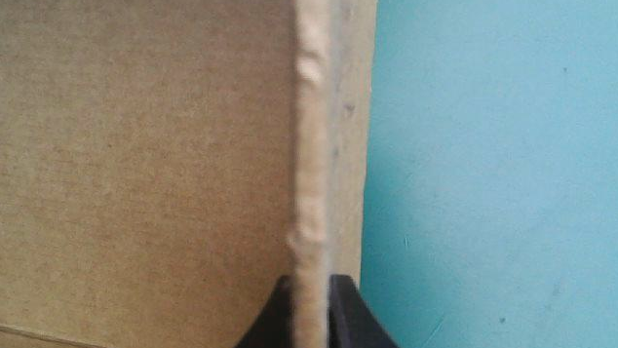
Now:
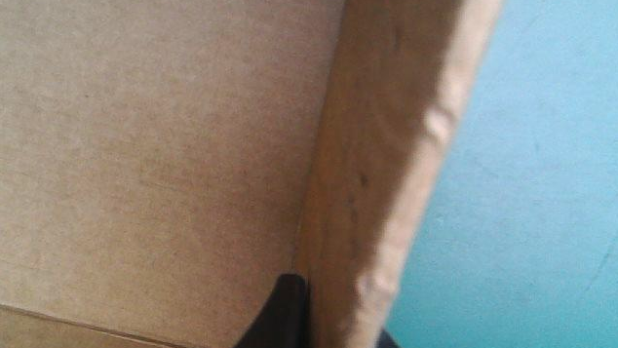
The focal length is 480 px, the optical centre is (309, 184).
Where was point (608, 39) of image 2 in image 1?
[436, 194]
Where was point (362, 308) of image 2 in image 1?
moved
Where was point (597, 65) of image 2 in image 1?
[429, 206]
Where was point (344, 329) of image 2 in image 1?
on the gripper
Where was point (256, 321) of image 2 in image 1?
on the gripper
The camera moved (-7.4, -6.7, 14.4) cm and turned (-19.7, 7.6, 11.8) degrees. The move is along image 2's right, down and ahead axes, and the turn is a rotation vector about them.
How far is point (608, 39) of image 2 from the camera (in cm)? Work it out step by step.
Same point in image 1: (436, 194)
Lens distortion: small
Without the rotation = (436, 194) rotated by (19.7, -7.6, -11.8) degrees = (357, 5)
Parallax in x = 357 − 608 = -251 px
Pixels from centre = 357 − 309 = 48 px
Depth = (focal length × move right − pixels from centre × move ahead) / parallax = (480 × (-7.4) − 48 × 14.4) / (-251) = (-3552 − 691.2) / (-251) = -4243.2 / (-251) = 16.9 cm
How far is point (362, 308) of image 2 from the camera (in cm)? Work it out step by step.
Same point in image 1: it moved, so can't triangulate
Depth by eye ≈ 8.2 cm
